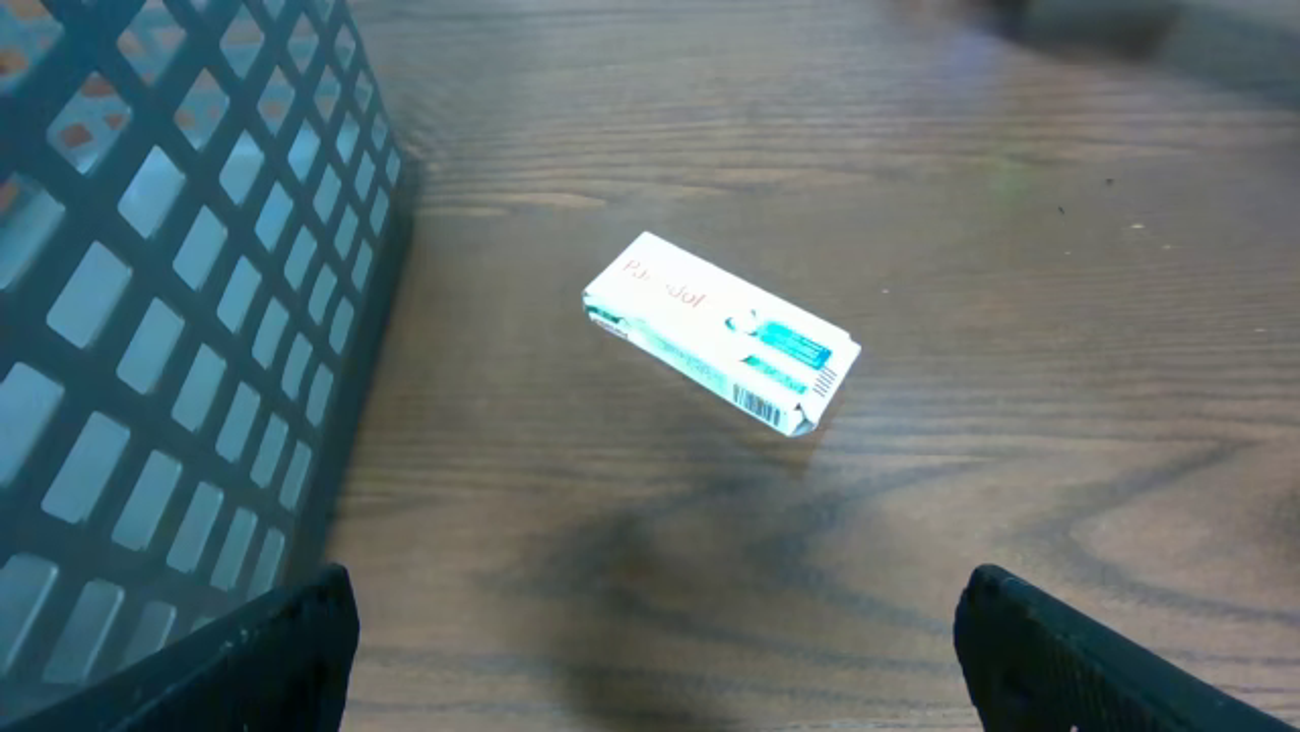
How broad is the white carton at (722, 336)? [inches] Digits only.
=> 2
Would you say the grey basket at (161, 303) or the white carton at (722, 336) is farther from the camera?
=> white carton
